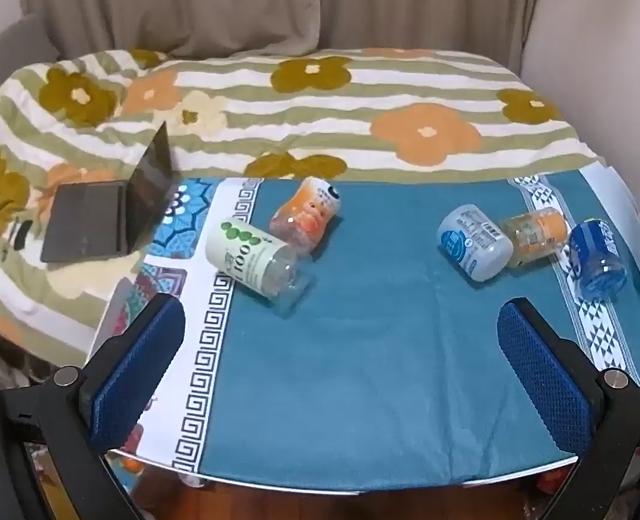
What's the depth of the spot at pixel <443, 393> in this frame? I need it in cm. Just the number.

33.2

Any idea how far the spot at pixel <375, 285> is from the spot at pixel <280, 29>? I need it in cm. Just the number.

122.1

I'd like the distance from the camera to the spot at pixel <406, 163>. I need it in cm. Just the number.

83.0

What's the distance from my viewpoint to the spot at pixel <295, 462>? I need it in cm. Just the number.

30.0

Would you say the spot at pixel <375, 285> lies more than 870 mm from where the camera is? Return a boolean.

false

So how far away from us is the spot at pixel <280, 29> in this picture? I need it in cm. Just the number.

121.7

